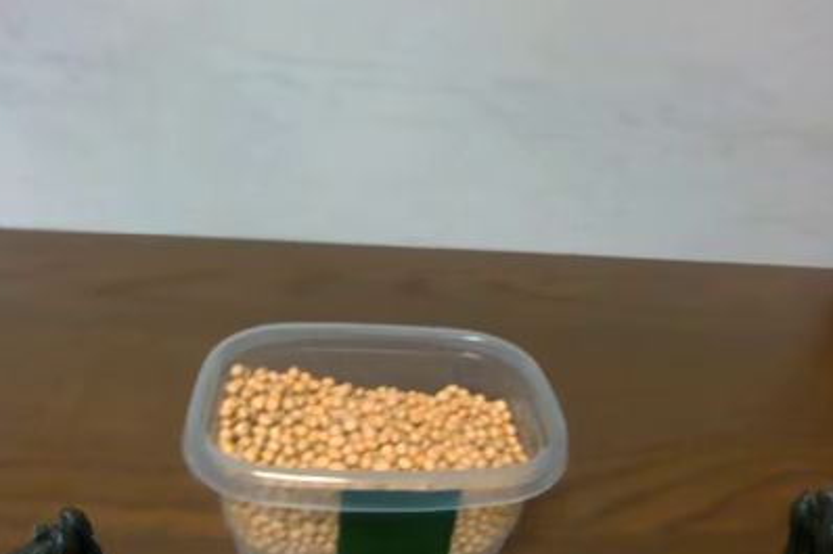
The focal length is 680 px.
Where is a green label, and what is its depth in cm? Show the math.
Location: (390, 540)
Opposite edges: (339, 534), (450, 541)
Span in the image = √((450 − 339)² + (541 − 534)²) = 111 px
Physical span ≈ 4.6 cm
Distance = focal length × physical span ÷ span in the image = 680 × 4.6 ÷ 111 = 28.2 cm
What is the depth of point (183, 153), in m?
0.562
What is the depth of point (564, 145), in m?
0.601
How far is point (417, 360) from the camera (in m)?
0.351
